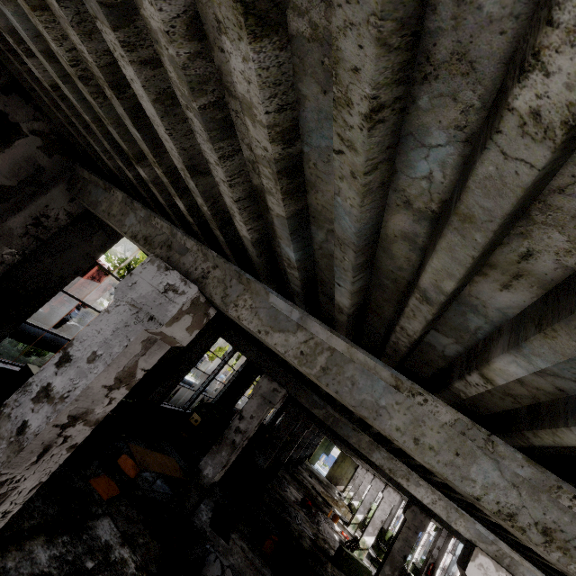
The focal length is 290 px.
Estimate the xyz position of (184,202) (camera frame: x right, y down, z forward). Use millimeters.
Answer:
(-1108, -915, 3098)

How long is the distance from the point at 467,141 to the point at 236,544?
1044 centimetres

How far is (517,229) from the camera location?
1123mm

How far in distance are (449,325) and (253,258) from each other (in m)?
1.85

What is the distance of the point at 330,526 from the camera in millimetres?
17188

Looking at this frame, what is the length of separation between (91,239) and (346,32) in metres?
5.78

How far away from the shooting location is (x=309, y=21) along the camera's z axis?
1037 mm

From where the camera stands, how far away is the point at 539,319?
1253 mm

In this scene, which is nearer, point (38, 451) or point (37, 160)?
point (38, 451)

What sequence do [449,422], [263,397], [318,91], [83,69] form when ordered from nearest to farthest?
1. [318,91]
2. [449,422]
3. [83,69]
4. [263,397]

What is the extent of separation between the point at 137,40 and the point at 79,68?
43.3 inches

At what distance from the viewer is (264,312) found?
2.78 m

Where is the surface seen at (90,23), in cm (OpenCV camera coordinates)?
(-125, -167, 183)

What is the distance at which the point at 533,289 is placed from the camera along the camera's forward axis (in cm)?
129

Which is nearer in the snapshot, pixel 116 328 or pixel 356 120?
pixel 356 120

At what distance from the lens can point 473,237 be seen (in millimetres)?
1078

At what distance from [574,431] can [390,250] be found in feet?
4.71

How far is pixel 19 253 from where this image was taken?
4.28 metres

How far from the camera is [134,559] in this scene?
508 cm

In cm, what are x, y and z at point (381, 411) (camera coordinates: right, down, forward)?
(73, 97, 226)

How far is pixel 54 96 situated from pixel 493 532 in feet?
39.3

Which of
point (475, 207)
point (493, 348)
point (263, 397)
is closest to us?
point (475, 207)
